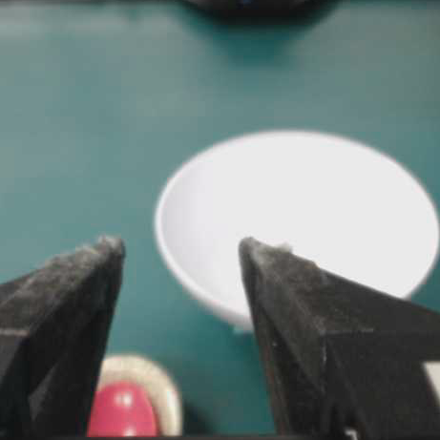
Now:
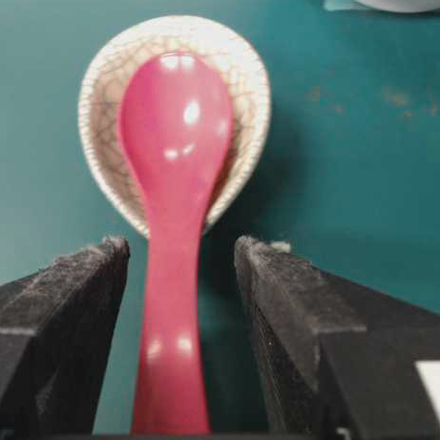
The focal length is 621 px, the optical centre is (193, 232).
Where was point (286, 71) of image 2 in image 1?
[204, 386]
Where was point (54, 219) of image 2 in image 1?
out of view
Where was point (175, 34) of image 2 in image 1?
[121, 374]
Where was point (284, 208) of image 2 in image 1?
out of view
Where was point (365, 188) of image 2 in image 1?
out of view
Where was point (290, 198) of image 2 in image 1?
out of view
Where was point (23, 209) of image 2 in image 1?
out of view
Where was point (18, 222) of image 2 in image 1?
out of view
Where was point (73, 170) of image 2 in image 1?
out of view
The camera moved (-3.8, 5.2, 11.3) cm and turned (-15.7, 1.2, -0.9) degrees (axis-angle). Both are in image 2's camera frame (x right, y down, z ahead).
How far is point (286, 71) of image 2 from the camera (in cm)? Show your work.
Match in image 1: (204, 386)
Lens distortion: small
With the camera's turn undone = (204, 386) rotated by (15.7, -1.2, 0.9) degrees = (190, 213)
Parallax in y = 213 − 71 = 142 px
Pixels from centre = 213 − 232 = -19 px
Depth = (focal length × move down − pixels from centre × move ahead) / parallax = (621 × 5.2 − (-19) × 11.3) / 142 = (3229.2 − (-214.7)) / 142 = 3443.9 / 142 = 24.3 cm
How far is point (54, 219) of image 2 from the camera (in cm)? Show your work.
Match in image 1: out of view, so can't triangulate
Depth by eye ≈ 21.0 cm
